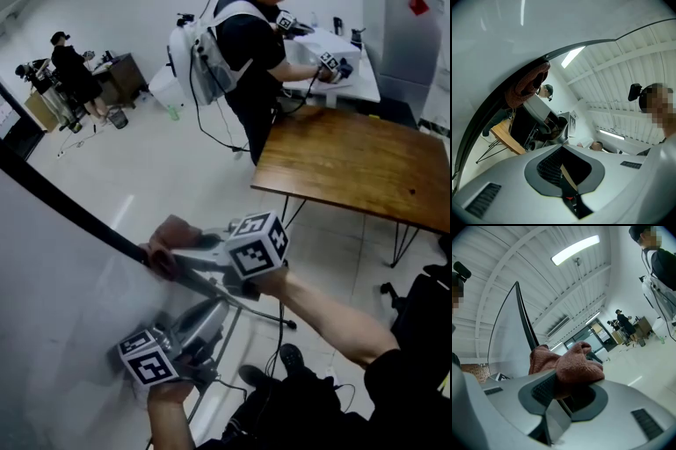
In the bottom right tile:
Need depth of point (x=588, y=336) from the camera.
a: 2.50 m
b: 4.61 m
c: 8.51 m
d: 1.35 m
b: 4.61 m
Distance of point (x=603, y=358) relative to point (x=588, y=336)?
a: 1.96 m
b: 3.87 m
c: 0.99 m
a: 1.96 m
Along the viewing direction, how far away is point (x=560, y=308)?
a: 2.34 m
b: 5.04 m
c: 10.85 m
a: 2.34 m
Which is nearer to the camera, would you say: point (x=574, y=314) or point (x=555, y=312)?
a: point (x=574, y=314)
b: point (x=555, y=312)
b: point (x=555, y=312)
Point (x=542, y=295) and point (x=590, y=319): which is further from the camera?
a: point (x=542, y=295)
b: point (x=590, y=319)
b: point (x=590, y=319)
Point (x=603, y=358) — depth?
a: 6.31 m
b: 1.52 m
c: 3.09 m
c: 3.09 m
